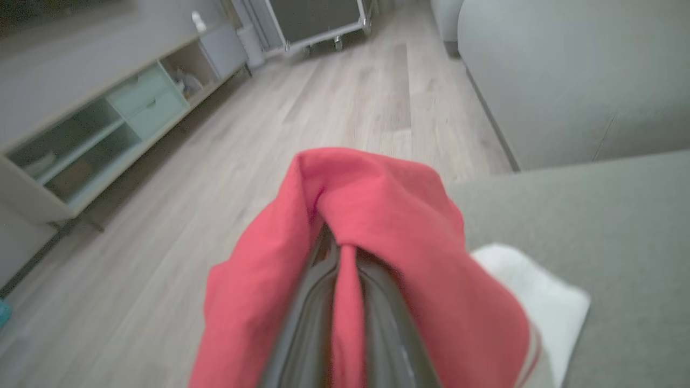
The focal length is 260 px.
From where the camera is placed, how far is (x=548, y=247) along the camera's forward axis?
0.218 metres

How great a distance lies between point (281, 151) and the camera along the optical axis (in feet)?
4.279

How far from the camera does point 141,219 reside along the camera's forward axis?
49.46 inches

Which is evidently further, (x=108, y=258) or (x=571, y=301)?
(x=108, y=258)

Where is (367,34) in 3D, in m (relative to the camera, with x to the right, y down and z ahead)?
(0.195, -1.540, 2.335)

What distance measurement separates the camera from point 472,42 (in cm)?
95.9

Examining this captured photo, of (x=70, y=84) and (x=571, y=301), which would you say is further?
(x=70, y=84)

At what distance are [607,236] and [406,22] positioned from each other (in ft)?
8.776

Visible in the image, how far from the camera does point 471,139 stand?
3.095 feet

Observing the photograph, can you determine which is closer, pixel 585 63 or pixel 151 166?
pixel 585 63

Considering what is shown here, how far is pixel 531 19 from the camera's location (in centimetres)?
64.0

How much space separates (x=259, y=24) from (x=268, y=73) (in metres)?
1.153

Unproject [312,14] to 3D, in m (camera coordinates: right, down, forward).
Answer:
(-0.260, -1.524, 2.058)

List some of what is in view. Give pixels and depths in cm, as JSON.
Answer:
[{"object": "wooden floor", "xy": [162, 270], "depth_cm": 94.9}]

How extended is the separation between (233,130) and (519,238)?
1784 millimetres

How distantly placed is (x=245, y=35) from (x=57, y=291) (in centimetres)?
253.5

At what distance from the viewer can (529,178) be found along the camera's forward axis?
289mm

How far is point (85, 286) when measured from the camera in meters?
1.011
